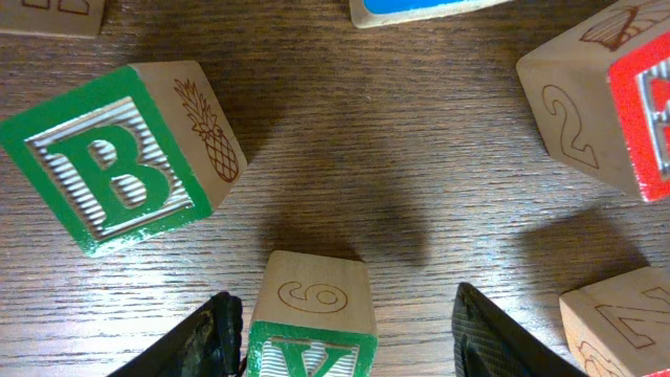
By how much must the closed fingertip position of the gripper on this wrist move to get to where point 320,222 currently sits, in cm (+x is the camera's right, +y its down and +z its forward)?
(-0.3, -2.4, 0.7)

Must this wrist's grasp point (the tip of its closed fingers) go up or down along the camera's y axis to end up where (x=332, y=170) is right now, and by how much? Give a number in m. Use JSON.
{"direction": "up", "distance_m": 0.039}

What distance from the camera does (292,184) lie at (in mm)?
98

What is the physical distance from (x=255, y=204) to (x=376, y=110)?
0.143 ft

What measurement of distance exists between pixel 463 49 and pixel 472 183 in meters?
0.037

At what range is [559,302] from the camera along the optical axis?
0.370ft

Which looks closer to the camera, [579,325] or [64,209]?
[64,209]

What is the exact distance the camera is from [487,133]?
0.303 ft

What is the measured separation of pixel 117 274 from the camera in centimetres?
10.9

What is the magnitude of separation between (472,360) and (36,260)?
133 mm

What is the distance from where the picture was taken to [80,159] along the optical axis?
0.063 meters

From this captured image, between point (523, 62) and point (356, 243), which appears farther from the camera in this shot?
point (356, 243)

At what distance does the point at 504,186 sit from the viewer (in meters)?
0.098

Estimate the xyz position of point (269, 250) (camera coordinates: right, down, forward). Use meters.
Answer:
(-0.021, 0.019, 0.106)

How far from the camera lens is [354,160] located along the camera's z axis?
9.5cm

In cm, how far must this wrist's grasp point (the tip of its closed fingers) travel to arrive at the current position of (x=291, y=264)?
1.7

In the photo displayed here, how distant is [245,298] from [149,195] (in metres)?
0.059

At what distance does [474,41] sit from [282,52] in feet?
0.157

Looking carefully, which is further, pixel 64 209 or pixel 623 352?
pixel 623 352

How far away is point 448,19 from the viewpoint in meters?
0.082

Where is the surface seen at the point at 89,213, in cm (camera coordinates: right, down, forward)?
(-4.9, 0.5, 6.7)

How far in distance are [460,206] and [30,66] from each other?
121 mm

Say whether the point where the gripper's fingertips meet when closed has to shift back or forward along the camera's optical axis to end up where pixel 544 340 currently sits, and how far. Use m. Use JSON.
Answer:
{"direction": "forward", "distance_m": 0.024}

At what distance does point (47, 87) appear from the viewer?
88mm

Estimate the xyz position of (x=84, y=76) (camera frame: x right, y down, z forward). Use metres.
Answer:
(-0.065, -0.029, 0.087)
